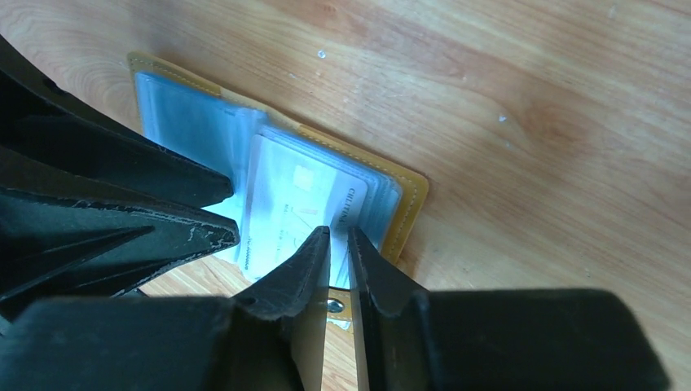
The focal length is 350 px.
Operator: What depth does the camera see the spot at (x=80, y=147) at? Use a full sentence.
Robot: The distance between the lens and the spot at (x=80, y=147) is 5.4 inches.
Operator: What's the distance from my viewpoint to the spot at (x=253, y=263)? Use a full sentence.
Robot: The distance from the camera to the spot at (x=253, y=263) is 7.4 inches.
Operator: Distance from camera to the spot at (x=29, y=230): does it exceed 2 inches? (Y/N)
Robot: Y.
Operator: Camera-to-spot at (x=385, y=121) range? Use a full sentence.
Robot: Looking through the camera, the spot at (x=385, y=121) is about 5.2 inches away.
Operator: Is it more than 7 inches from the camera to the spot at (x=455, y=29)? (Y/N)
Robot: N.
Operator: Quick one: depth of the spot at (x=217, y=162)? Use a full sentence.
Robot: The estimated depth of the spot at (x=217, y=162) from the camera is 6.8 inches.
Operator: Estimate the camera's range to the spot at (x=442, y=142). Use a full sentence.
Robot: The range from the camera to the spot at (x=442, y=142) is 4.9 inches.
